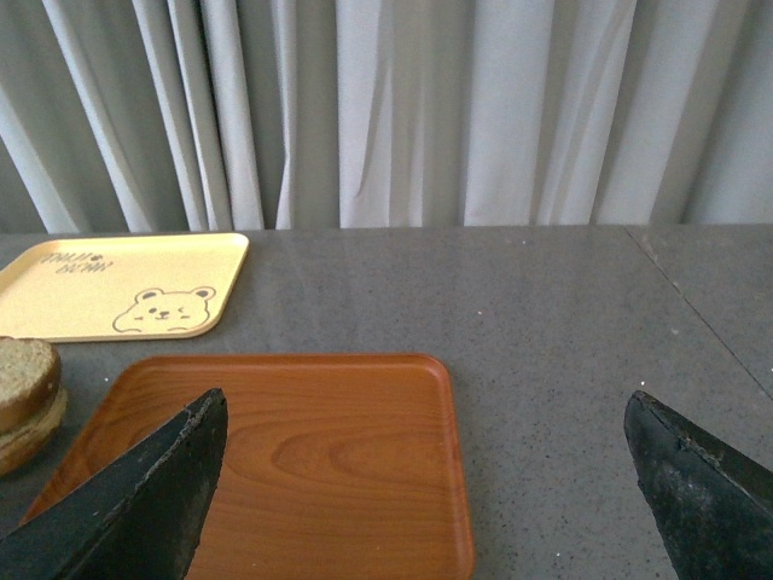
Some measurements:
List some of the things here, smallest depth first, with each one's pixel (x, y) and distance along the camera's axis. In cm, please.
1. bread sandwich: [33, 399], 36.2 cm
2. brown tray: [336, 467], 36.8 cm
3. yellow bear tray: [147, 286], 59.0 cm
4. white curtain: [134, 115], 64.9 cm

